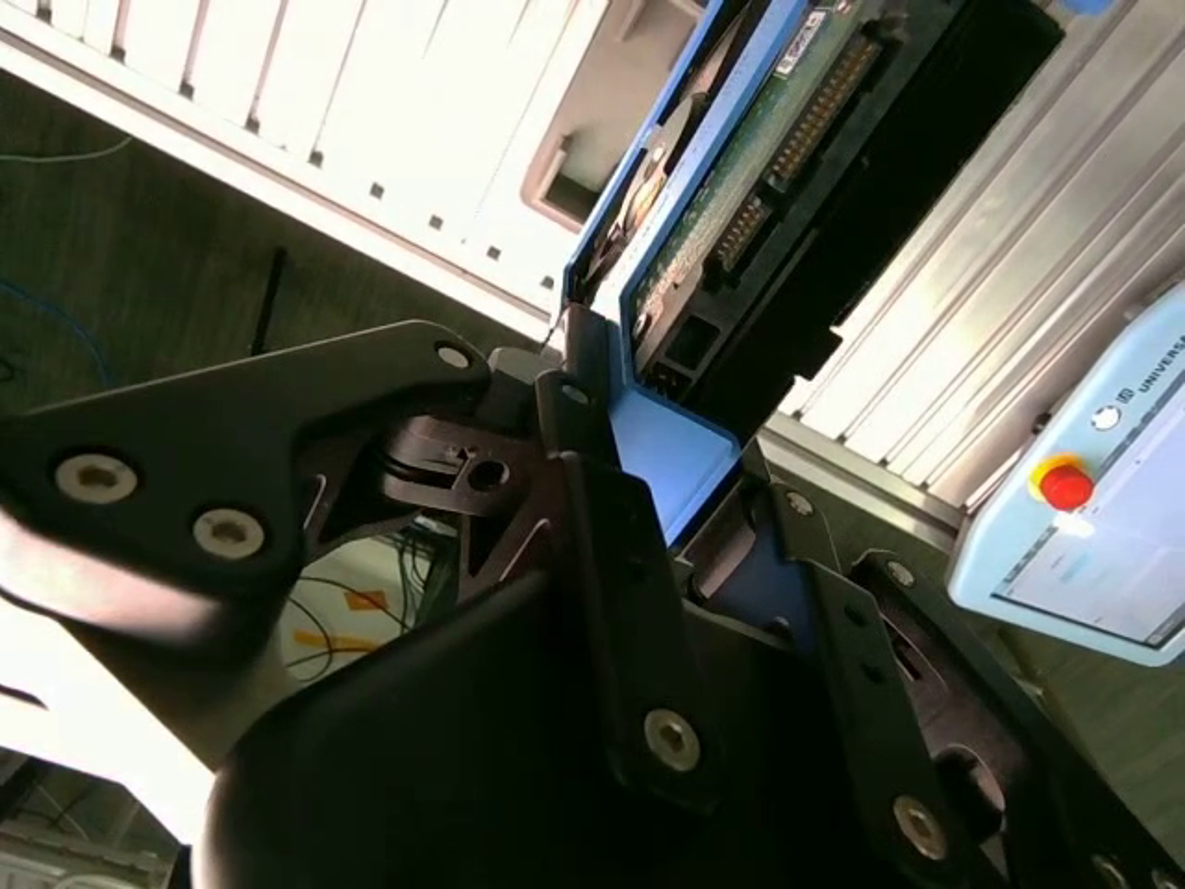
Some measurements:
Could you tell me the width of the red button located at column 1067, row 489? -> 0.030 m wide.
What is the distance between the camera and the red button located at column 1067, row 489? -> I'd estimate 0.472 m.
